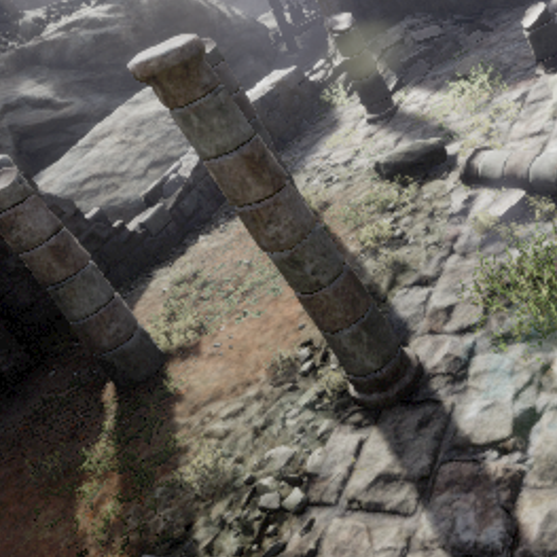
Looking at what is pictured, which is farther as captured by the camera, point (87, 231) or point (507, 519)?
point (87, 231)

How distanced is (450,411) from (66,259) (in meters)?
4.62

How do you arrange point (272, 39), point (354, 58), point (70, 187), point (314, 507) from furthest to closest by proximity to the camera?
1. point (272, 39)
2. point (70, 187)
3. point (354, 58)
4. point (314, 507)

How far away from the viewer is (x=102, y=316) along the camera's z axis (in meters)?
8.80

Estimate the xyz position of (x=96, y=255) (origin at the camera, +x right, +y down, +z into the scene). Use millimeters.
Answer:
(-2803, -500, 11924)

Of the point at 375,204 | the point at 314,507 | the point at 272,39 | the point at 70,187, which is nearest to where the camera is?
the point at 314,507

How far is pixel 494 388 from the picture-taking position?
6365mm

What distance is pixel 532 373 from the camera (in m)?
6.23

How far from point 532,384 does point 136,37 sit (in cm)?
1834

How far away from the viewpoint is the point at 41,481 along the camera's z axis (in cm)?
838

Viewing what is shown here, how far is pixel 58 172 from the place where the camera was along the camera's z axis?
647 inches

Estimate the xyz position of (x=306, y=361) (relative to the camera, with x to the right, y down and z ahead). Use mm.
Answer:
(368, 865, 8135)

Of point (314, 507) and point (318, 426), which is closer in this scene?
point (314, 507)

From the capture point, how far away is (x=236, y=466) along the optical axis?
7.36 meters

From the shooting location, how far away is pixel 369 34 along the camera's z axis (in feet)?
57.9

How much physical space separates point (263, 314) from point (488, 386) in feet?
11.9

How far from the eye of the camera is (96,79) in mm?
21186

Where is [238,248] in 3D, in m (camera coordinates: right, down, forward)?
(-0.58, -0.54, 11.33)

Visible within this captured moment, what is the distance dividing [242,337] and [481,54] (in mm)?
8599

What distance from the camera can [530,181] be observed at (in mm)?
8188

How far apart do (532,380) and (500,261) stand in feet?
6.31

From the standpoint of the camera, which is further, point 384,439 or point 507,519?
point 384,439

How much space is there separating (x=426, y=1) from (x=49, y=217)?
12377 mm
